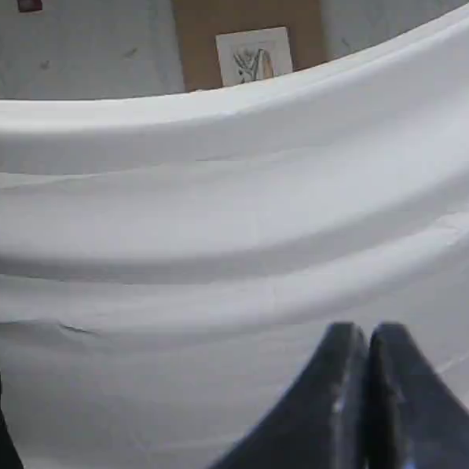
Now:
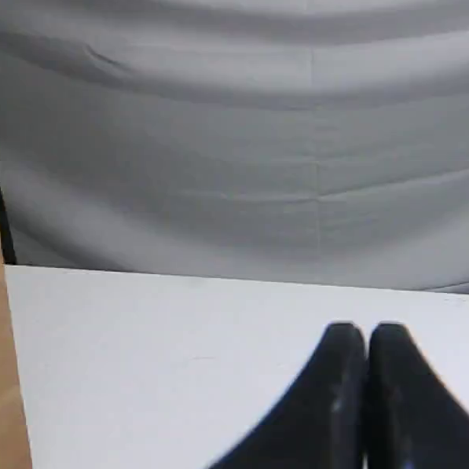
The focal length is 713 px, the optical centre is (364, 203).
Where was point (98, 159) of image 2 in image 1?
[77, 431]
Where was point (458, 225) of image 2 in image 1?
hidden
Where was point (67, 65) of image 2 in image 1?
[38, 343]
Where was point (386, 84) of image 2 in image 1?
[348, 297]
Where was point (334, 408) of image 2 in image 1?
on the gripper
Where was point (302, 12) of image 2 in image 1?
[257, 247]
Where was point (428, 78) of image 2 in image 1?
[387, 283]
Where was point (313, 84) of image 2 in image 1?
[279, 311]
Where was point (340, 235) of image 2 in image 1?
hidden
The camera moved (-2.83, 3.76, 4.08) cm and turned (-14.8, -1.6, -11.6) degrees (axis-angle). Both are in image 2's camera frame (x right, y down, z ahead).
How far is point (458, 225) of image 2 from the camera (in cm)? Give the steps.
Match in image 1: hidden, so can't triangulate
Estimated depth ≈ 129.0 cm
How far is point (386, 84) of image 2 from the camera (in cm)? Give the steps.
Match in image 1: (348, 297)
Lens distortion: small
Corrected for the turn = (348, 297) rotated by (14.8, 1.6, 11.6) degrees = (368, 110)
Disparity in y = 110 - 84 = 26 px
Pixels from centre = 110 - 203 = -93 px
Depth = (focal length · move down - pixels from centre · move ahead) / disparity = (713 · 3.76 - (-93) · 4.08) / 26 = (2680.88 - (-379.44)) / 26 = 3060.32 / 26 = 117.7 cm
